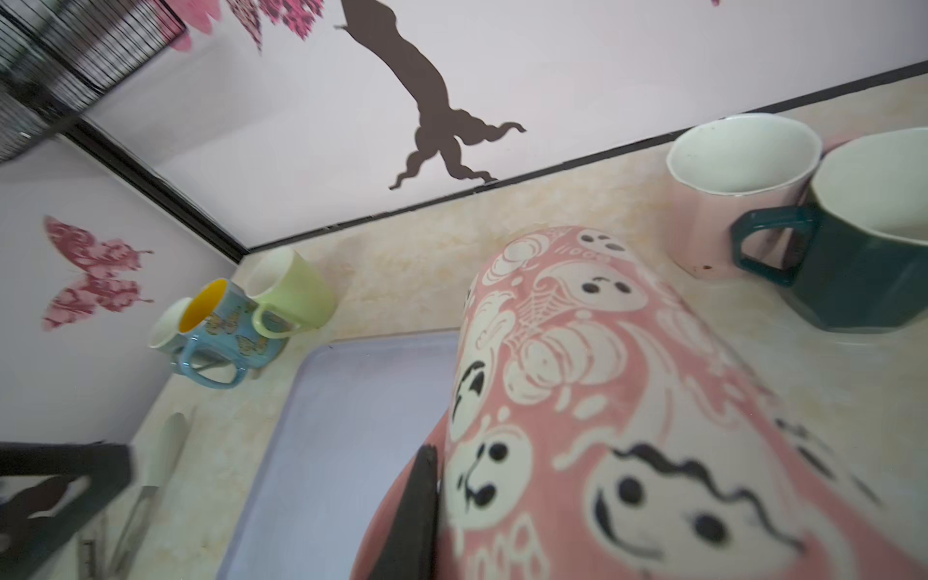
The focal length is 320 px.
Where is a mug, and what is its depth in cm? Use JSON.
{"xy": [742, 162], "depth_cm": 24.5}
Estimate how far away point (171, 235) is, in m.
0.683
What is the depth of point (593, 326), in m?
0.075
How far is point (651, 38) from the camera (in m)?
0.382
